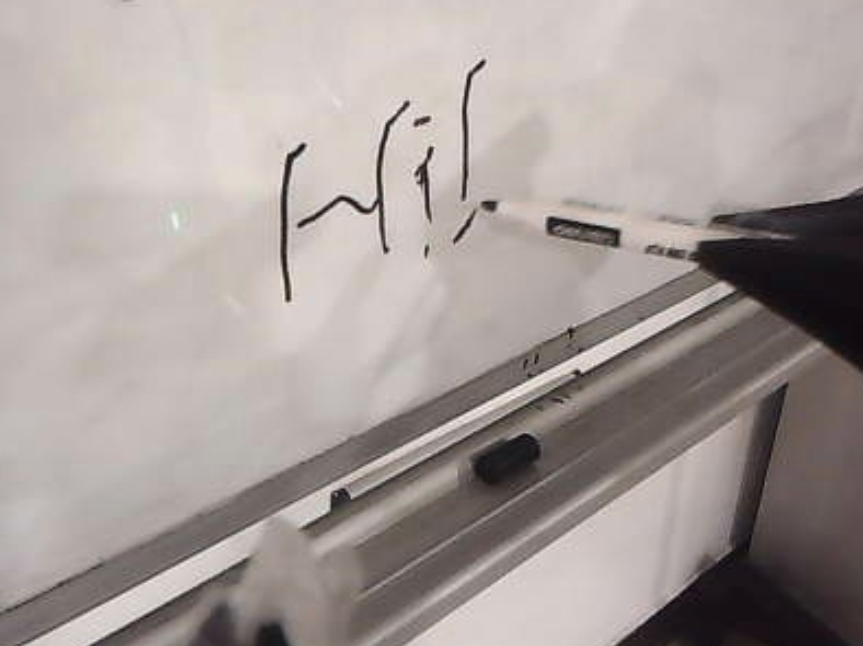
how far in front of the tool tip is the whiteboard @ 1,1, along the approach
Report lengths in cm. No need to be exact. 11 centimetres
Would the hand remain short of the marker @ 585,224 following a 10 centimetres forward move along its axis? yes
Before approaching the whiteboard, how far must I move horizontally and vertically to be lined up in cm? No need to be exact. left: 8 centimetres / up: 11 centimetres
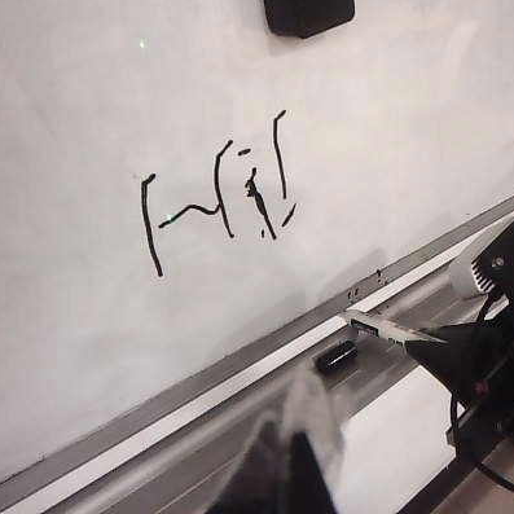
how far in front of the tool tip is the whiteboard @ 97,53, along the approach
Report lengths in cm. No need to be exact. 13 centimetres
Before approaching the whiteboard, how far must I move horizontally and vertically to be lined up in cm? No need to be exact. left: 10 centimetres / up: 11 centimetres
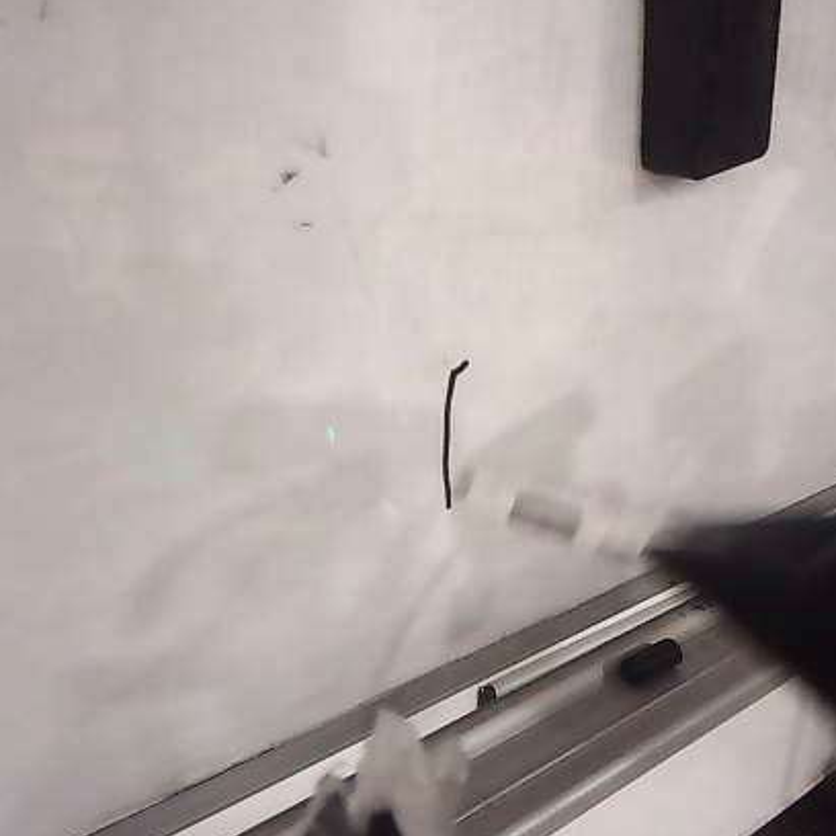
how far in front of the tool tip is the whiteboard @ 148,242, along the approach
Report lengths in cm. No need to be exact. 11 centimetres
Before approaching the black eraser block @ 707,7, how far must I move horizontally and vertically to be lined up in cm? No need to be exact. right: 11 centimetres / up: 17 centimetres
